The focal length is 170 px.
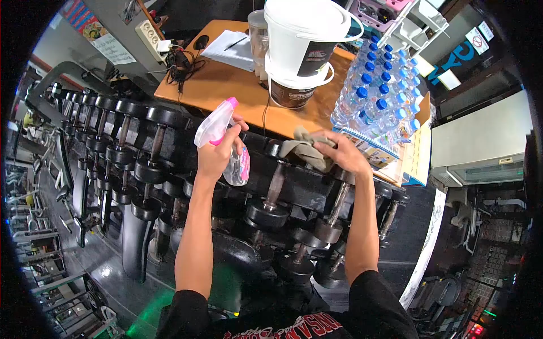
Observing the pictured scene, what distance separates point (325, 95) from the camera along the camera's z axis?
2.082 ft

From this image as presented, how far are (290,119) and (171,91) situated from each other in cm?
53.3

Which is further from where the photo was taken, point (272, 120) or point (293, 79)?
point (272, 120)

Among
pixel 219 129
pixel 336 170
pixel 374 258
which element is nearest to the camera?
pixel 219 129

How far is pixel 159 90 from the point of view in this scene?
2.018ft

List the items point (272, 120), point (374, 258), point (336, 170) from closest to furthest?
point (374, 258), point (336, 170), point (272, 120)

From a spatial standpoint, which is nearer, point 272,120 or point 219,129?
point 219,129

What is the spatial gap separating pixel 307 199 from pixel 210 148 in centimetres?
37.1

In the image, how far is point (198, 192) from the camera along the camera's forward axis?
27.3 cm

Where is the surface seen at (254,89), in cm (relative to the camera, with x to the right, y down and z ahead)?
(-6.3, -32.6, 61.5)

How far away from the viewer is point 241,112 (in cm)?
61.6

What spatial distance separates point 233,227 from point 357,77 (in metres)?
0.841

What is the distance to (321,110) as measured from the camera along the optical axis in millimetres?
622

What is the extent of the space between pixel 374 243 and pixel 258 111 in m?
0.566

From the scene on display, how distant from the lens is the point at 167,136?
0.529m

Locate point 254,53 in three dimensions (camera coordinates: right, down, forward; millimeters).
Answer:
(-59, -413, 492)

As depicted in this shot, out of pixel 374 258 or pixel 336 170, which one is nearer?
pixel 374 258

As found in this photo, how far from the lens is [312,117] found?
63.4 centimetres

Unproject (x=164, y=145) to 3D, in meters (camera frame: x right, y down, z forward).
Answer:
(-0.375, -0.098, 0.521)

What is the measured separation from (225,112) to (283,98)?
373 millimetres

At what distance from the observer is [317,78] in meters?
0.426

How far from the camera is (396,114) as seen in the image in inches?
15.74

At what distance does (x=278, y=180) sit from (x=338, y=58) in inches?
26.11
